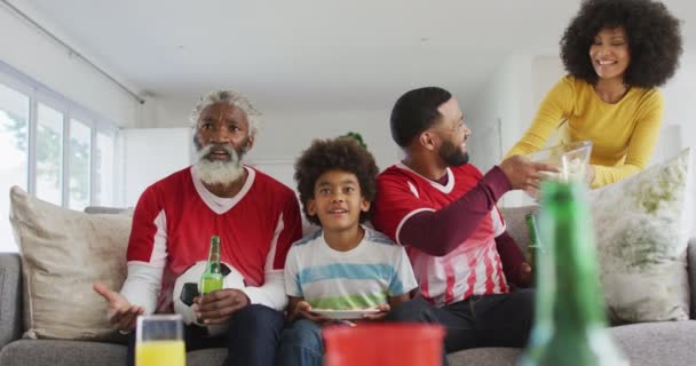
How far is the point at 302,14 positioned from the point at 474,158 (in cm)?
514

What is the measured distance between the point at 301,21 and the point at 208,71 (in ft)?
6.64

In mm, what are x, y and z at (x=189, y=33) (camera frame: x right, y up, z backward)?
(-1455, 1371, -6270)

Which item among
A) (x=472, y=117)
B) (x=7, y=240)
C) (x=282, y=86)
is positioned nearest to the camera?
(x=7, y=240)

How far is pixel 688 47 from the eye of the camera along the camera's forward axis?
6.89 metres

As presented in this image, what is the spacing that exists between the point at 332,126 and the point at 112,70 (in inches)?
143

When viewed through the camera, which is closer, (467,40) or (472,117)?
(467,40)

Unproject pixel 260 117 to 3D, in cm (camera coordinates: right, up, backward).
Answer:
(-28, 21, -221)

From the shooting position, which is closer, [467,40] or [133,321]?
[133,321]

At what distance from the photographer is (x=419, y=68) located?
764 centimetres

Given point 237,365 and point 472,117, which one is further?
point 472,117

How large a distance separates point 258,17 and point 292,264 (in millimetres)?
4356

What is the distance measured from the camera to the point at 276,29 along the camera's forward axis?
243 inches

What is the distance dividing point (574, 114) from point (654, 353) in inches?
46.6

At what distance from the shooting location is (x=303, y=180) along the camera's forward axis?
1.99 metres

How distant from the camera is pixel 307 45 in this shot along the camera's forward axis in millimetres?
6707

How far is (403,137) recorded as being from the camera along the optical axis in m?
1.99

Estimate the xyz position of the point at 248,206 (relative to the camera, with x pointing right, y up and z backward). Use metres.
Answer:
(-0.29, -0.07, -1.97)

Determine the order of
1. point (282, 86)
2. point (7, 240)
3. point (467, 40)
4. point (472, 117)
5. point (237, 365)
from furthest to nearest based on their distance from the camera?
point (472, 117) > point (282, 86) > point (467, 40) > point (7, 240) > point (237, 365)

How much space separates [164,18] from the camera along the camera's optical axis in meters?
5.83

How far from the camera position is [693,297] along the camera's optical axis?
1720mm

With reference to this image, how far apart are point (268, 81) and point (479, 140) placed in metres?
3.34

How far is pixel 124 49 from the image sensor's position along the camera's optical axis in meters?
6.77
